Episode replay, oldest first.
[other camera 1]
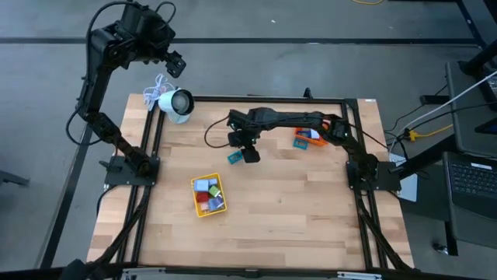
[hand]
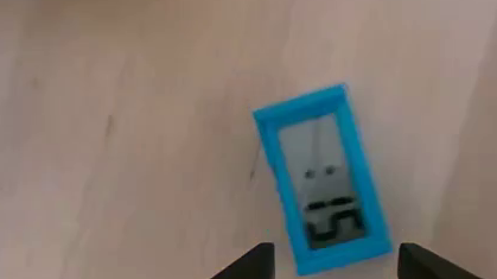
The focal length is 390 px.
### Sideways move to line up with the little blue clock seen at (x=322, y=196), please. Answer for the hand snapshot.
0.2 in to the left

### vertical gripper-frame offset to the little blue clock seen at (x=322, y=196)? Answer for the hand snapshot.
0.2 in up

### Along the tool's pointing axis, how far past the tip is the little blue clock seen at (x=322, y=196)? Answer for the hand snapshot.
1.3 in

